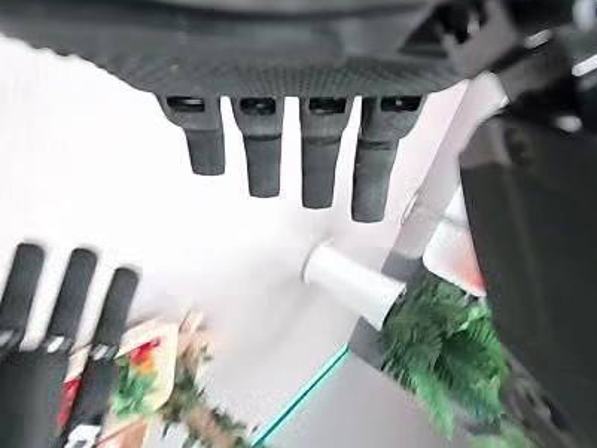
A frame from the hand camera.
Q: Does pixel [500, 271] or pixel [49, 387] sit farther from the camera? Tell me briefly.
A: Of pixel [500, 271] and pixel [49, 387], the camera is farther from pixel [49, 387].
Q: Out of pixel [564, 73] and pixel [532, 438], which one is the farther away? Tell me briefly.
A: Comparing how far pixel [564, 73] and pixel [532, 438] are from the camera, the farther is pixel [532, 438].
Q: Pixel [556, 176] is how far from the camera? Tell me briefly.
A: In this image, the depth of pixel [556, 176] is roughly 7.3 cm.
Q: I'd like to know the distance between pixel [500, 271] and pixel [594, 97]. Tell me briefly.
A: The straight-line distance between pixel [500, 271] and pixel [594, 97] is 4.0 cm.
Q: How far does pixel [536, 226] sit from pixel [556, 176]? Tell me briefly.
A: A string stretched from pixel [556, 176] to pixel [536, 226] would measure 1.1 cm.
